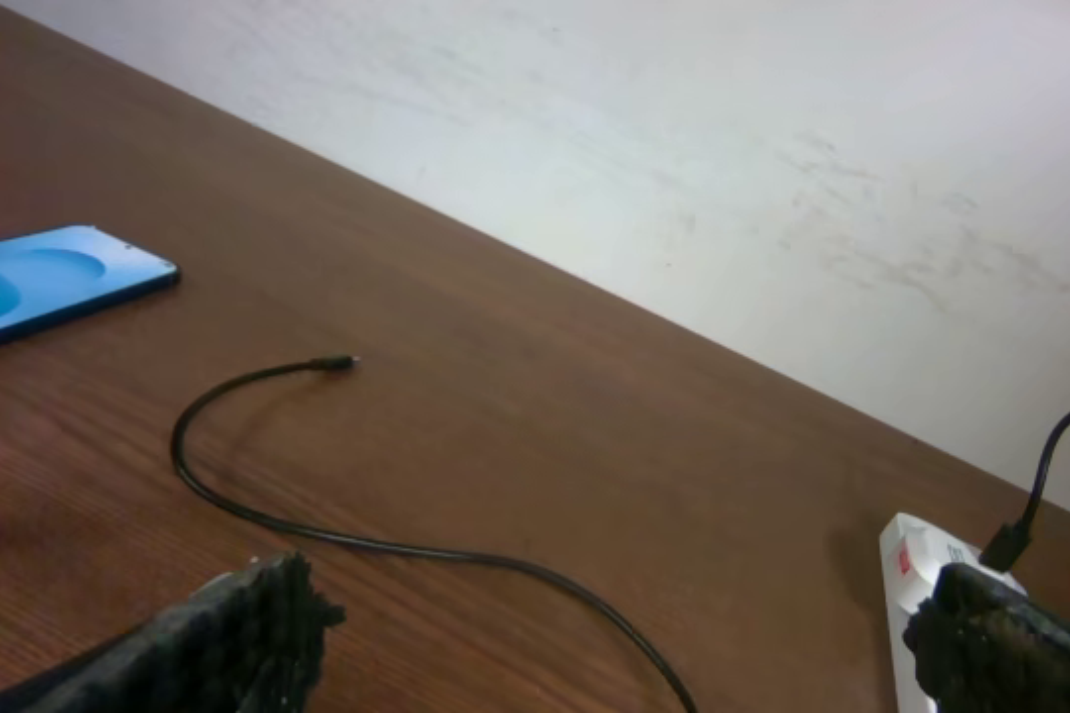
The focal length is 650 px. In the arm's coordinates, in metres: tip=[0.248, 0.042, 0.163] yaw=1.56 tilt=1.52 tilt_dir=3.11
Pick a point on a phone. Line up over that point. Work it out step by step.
Phone: at (70, 270)
Spot straight below the gripper: below the image
Offset right in the image ≈ -0.282 m
Offset up in the image ≈ 0.274 m
Image right, in the arm's axes = (cos(yaw), sin(yaw)) = (cos(1.56), sin(1.56)) = (0.011, 1.000)
Image up, in the arm's axes = (-sin(yaw), cos(yaw)) = (-1.000, 0.011)
Move = offset right * image right + offset up * image up = -0.282 * (0.011, 1.000) + 0.274 * (-1.000, 0.011) = (-0.277, -0.279) m
New position = tip + move = (0.248, 0.042) + (-0.277, -0.279) = (-0.029, -0.237) m
Distance to move = sqrt((-0.277)^2 + (-0.279)^2) = 0.393 m
Lined up already (within 0.02 m)? 0.393 >= 0.02, so no
